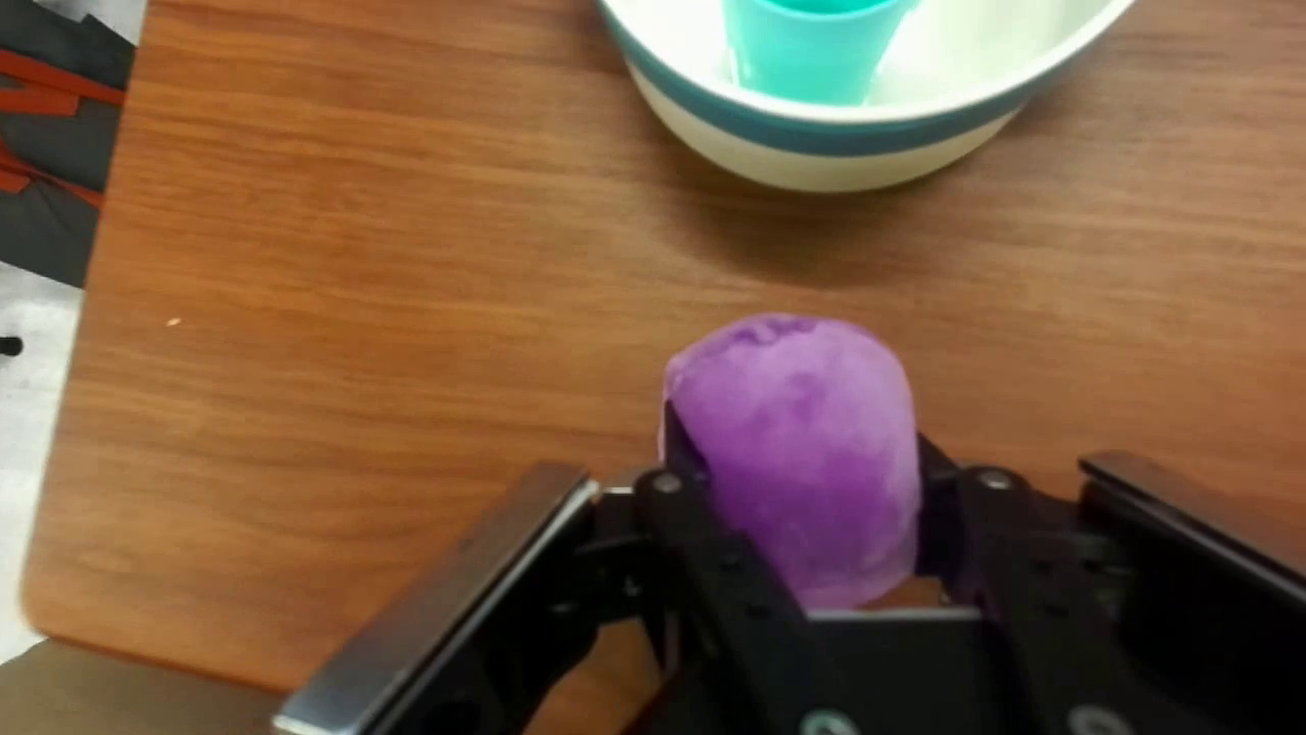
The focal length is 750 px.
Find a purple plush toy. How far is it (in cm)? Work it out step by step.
Pixel: (809, 457)
Edge pixels: (753, 317), (883, 593)
Size in pixels = √((883 - 753)² + (593 - 317)²) = 305 px
Physical size ≈ 6.1 cm
Distance = focal length × physical size / size in pixels = 750 × 6.1 / 305 = 15.0 cm
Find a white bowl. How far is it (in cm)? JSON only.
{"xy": [976, 52], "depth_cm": 20.7}
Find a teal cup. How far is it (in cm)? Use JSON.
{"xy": [809, 44], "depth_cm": 15.5}
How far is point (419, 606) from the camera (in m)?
0.096
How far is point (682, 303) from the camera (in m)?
0.214
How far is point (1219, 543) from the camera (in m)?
0.104
